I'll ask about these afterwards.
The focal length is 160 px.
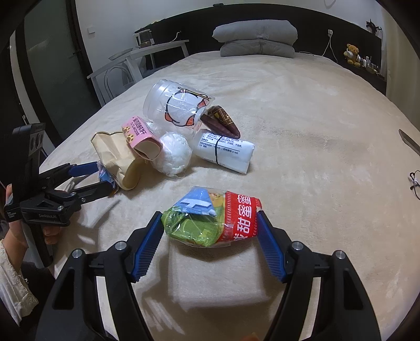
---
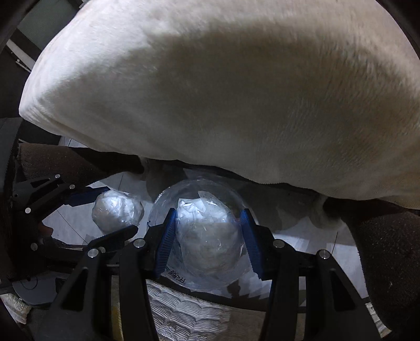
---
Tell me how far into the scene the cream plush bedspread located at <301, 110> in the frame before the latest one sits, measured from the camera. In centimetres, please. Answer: 25.5
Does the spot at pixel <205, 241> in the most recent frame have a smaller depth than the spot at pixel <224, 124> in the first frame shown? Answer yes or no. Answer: Yes.
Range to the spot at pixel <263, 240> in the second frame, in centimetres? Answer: 8.4
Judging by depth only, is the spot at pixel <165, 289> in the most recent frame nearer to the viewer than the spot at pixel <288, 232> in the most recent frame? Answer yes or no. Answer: Yes.
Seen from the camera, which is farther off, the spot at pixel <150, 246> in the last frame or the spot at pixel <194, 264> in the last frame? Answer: spot at pixel <194, 264> in the last frame
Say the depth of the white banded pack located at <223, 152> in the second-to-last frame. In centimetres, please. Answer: 17.4
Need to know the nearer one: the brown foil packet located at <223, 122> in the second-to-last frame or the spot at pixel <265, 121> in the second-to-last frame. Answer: brown foil packet located at <223, 122> in the second-to-last frame
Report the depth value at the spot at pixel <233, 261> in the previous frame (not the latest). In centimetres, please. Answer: 11.7
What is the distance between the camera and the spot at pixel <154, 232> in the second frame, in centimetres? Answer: 9.3
